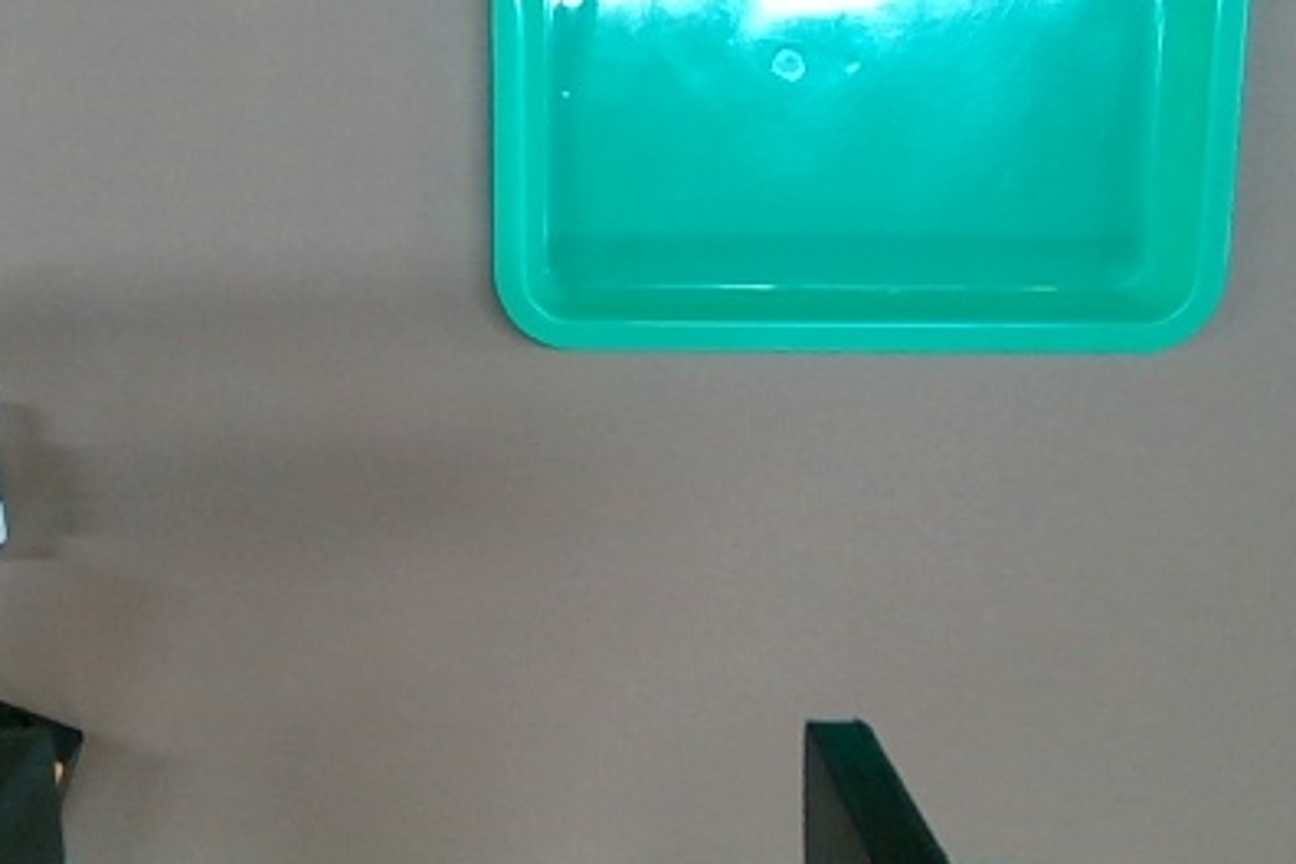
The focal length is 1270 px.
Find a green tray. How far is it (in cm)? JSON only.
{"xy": [868, 34], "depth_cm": 58.9}
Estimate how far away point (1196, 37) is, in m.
0.566
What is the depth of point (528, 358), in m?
0.619
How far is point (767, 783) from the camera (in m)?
0.645
